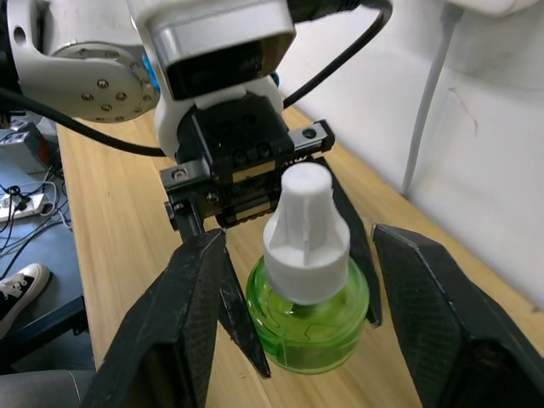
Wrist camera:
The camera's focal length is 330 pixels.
What's the depth to the point at (90,130)? Round it.
about 7 inches
Compute the norm of the vector from the point at (31,54) to the point at (173,92). Round it.
about 4 inches
Is the point at (345,149) at less than 6 inches from the camera?
no
If I'm looking through this camera, how far away is the point at (267,31)? Round it.
about 4 inches
